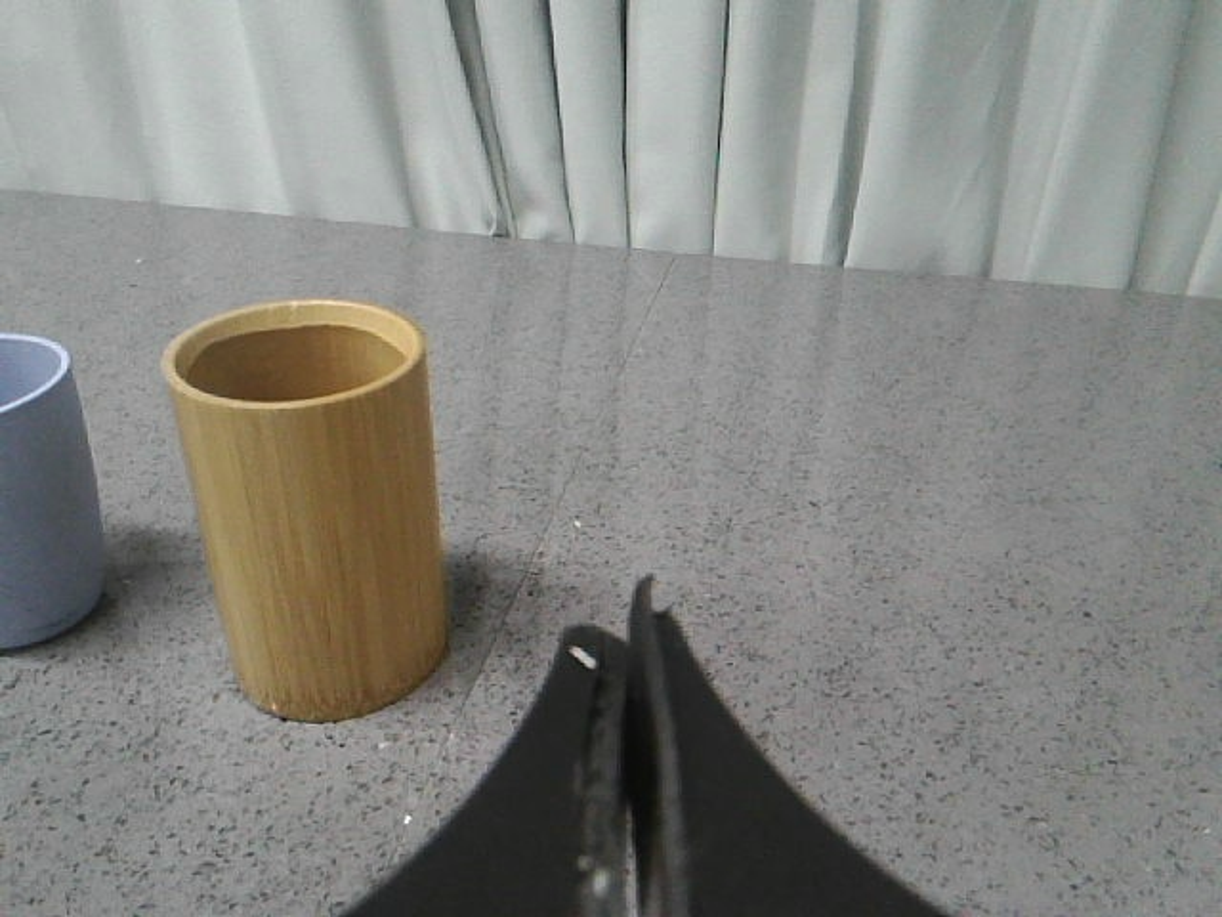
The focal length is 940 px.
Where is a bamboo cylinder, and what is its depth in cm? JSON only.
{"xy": [302, 411], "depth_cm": 27.9}
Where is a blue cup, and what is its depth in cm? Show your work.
Position in the image: (52, 554)
Edge pixels: (52, 342), (52, 635)
Size in the image = 635 − 342 = 293 px
Physical size ≈ 11.3 cm
Distance = focal length × physical size / size in the image = 940 × 11.3 / 293 = 36.3 cm
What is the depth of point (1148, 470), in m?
0.499
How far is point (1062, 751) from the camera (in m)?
0.332
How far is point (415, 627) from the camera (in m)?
0.341
